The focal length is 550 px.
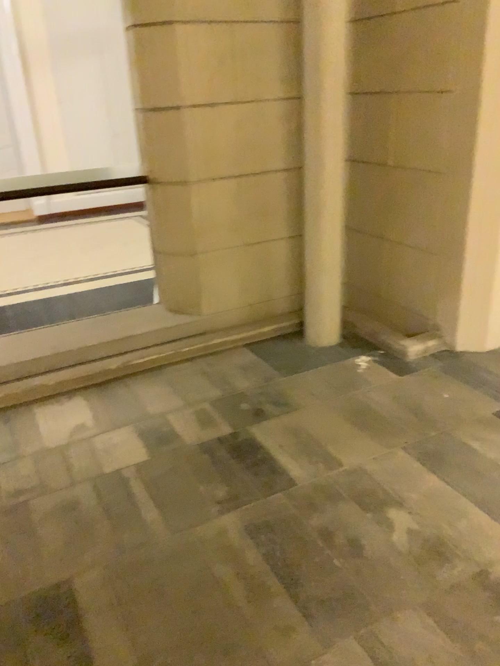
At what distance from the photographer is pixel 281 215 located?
3.43m

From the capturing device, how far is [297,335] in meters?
3.38

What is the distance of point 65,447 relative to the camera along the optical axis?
7.84ft

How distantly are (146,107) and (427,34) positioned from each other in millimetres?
1493

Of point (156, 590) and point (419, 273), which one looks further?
point (419, 273)

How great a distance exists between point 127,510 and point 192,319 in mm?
1552

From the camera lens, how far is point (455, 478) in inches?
81.6

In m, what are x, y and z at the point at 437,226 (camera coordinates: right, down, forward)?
(1.01, -0.53, 2.97)

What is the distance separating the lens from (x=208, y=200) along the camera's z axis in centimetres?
318

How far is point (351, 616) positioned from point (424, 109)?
8.02 ft

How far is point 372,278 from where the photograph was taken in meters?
3.60

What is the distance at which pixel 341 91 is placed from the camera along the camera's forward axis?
2.75m

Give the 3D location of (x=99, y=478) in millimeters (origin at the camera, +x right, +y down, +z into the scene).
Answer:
(-589, 602, 2178)

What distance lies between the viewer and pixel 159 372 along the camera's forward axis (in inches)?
119

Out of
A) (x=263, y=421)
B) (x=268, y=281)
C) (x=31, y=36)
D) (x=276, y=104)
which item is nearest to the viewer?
(x=263, y=421)

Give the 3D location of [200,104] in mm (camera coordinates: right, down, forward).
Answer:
(-259, -1190, 2973)

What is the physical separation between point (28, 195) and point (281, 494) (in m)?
2.11

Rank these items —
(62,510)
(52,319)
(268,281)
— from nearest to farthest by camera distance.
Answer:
(62,510) < (268,281) < (52,319)

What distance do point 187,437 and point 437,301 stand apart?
1.60m

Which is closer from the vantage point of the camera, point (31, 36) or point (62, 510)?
point (62, 510)

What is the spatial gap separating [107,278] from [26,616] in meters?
3.26

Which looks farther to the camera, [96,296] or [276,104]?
[96,296]

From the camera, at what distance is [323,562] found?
1738 mm
